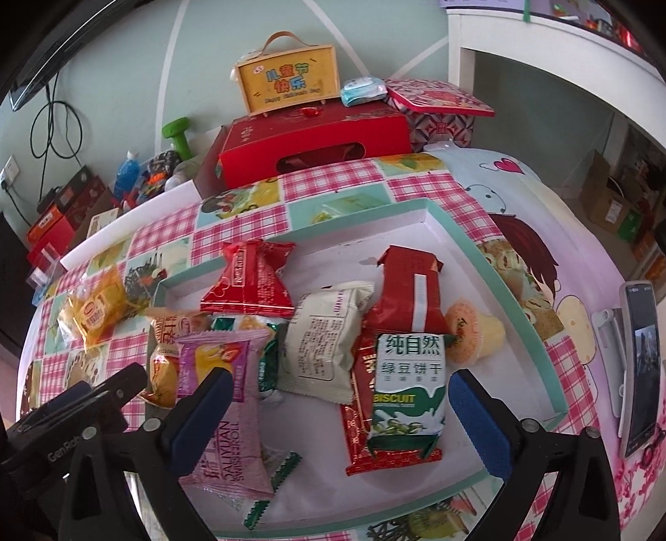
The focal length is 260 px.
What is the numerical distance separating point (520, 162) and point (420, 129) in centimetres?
22.0

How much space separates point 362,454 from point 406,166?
0.327 meters

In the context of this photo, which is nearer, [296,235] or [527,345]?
[527,345]

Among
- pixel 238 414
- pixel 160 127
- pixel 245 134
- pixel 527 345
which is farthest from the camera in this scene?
pixel 160 127

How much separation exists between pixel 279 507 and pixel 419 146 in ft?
2.003

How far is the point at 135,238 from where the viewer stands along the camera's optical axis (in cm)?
31.9

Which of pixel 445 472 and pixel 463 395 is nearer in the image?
pixel 463 395

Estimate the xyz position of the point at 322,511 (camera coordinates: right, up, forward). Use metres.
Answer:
(-0.008, -0.154, 0.114)

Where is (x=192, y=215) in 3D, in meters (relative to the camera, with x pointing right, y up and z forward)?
(-0.196, 0.081, 0.322)

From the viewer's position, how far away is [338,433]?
0.148 m

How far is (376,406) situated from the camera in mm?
123

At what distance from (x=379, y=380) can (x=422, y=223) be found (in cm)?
18.0

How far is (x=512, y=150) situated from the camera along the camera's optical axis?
0.721 m

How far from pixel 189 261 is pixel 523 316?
1.110 feet

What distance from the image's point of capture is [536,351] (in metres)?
0.136

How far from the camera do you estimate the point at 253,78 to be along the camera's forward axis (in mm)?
410

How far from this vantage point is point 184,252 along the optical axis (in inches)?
11.28

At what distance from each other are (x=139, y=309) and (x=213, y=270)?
0.125 meters

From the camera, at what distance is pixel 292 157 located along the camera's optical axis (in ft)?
1.351

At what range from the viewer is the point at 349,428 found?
0.141 m

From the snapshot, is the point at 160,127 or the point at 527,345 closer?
the point at 527,345

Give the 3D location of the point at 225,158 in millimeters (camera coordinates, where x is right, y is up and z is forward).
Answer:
(-181, 194, 386)

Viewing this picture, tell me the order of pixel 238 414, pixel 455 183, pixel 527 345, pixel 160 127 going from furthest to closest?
1. pixel 160 127
2. pixel 455 183
3. pixel 527 345
4. pixel 238 414
